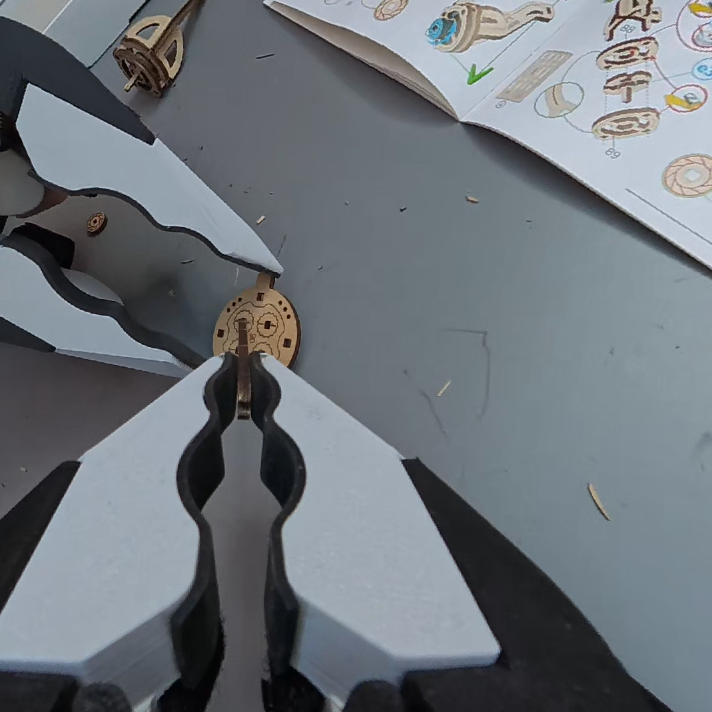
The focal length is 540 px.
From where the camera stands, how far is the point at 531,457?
17.8 cm

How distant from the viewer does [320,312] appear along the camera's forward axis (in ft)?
0.722

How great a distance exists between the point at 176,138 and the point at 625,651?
0.292 m

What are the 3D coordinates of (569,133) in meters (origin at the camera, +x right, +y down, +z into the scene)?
(0.068, -0.074, 0.211)

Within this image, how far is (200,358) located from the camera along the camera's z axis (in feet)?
0.678

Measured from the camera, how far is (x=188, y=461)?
0.091 metres

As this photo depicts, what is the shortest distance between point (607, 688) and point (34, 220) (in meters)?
0.352

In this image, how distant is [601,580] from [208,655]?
0.411 ft

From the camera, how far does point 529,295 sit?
20.0cm

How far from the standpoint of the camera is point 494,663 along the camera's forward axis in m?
0.066

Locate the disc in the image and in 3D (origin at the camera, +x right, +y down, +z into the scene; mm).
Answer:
(258,328), at (-41, -10, 211)

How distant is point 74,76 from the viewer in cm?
15.8

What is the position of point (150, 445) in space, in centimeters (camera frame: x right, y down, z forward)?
(-3.9, 1.7, 9.2)

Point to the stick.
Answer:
(242,386)

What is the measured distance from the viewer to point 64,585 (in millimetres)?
64

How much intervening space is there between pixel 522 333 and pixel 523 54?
11.6 centimetres
